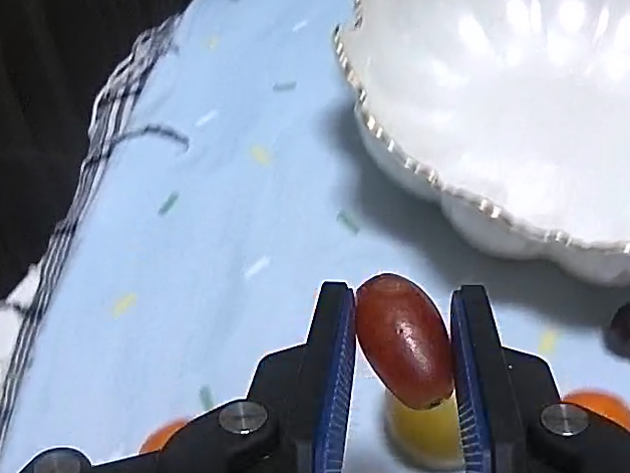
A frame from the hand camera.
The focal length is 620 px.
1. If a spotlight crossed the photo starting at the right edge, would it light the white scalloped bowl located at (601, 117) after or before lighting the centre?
before
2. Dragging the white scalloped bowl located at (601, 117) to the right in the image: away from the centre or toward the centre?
away from the centre
